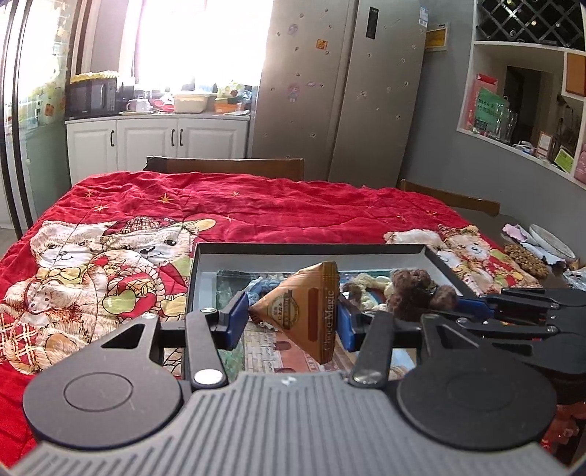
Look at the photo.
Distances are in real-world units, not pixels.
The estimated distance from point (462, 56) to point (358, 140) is 32 inches.
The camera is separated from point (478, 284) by 14 inches.
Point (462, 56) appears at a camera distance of 40 inches.
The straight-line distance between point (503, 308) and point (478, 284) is 10 inches.
